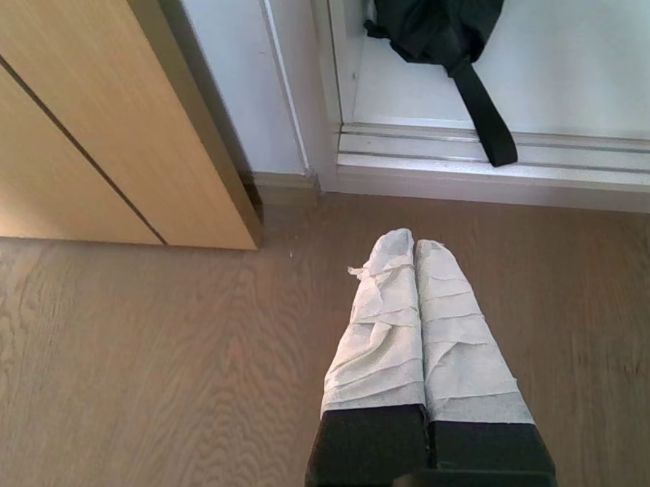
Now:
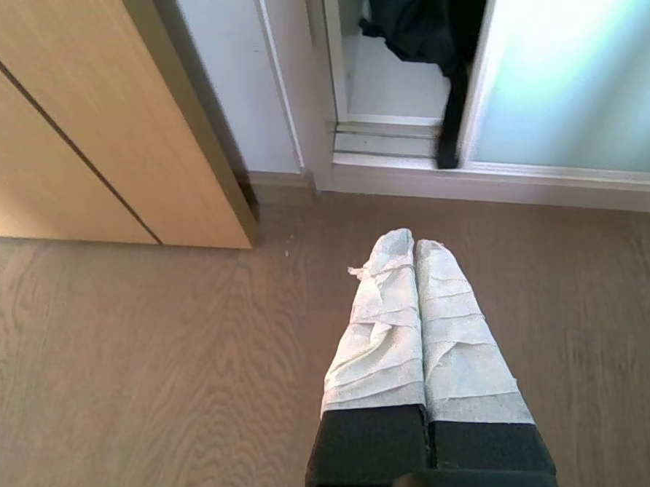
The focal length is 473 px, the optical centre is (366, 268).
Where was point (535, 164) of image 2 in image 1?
[541, 165]
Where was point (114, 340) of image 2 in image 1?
[119, 340]
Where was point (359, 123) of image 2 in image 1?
[364, 124]
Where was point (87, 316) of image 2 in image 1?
[92, 316]
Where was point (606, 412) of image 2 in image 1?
[611, 414]
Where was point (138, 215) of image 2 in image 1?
[143, 215]
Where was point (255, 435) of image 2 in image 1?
[259, 436]
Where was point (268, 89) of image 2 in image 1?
[273, 91]
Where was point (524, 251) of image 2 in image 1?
[528, 252]
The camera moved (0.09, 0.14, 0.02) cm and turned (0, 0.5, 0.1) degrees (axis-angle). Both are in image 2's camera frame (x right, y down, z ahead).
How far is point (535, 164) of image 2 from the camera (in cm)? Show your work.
In image 1: (541, 165)
Lens distortion: small
With the camera's turn undone = (541, 165) rotated by (0, -0.5, -0.1) degrees = (536, 165)
Shift in x = 536 - 535 = 1 px, too small to triangulate
Depth ≈ 78.4 cm
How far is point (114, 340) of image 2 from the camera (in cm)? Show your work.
In image 1: (119, 340)
Lens distortion: small
With the camera's turn undone = (119, 340) rotated by (0, -0.5, -0.1) degrees = (114, 341)
Shift in y = 341 - 340 = 1 px, too small to triangulate
Depth ≈ 74.7 cm
